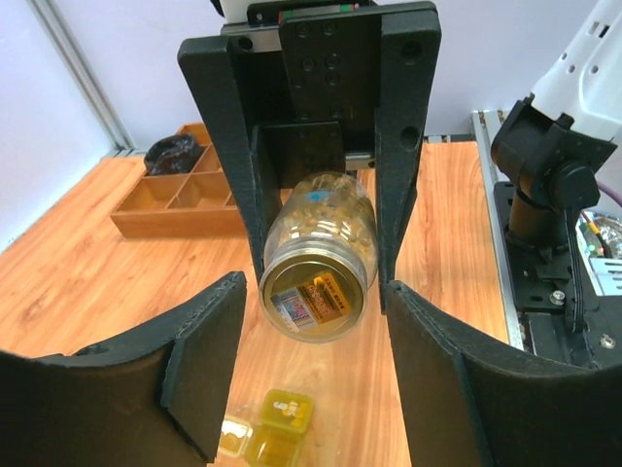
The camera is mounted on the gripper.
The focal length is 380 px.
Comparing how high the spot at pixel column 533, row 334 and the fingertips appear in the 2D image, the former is lower.
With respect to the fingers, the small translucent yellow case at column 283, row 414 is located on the left.
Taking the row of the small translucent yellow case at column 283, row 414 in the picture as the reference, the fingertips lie above it.
